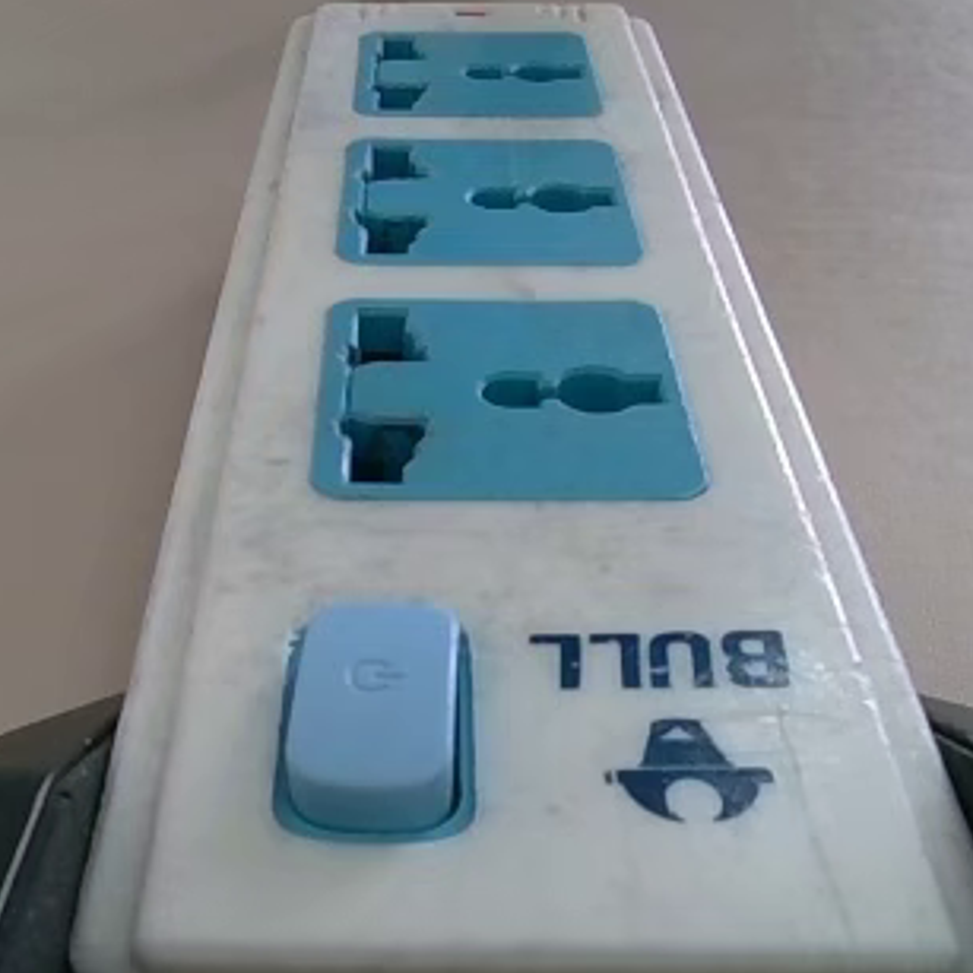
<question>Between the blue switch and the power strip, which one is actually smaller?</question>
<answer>The blue switch</answer>
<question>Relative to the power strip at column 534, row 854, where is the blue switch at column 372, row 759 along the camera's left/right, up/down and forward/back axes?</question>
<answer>Left by 0.4 in, up by 0.2 in and forward by 0.0 in</answer>
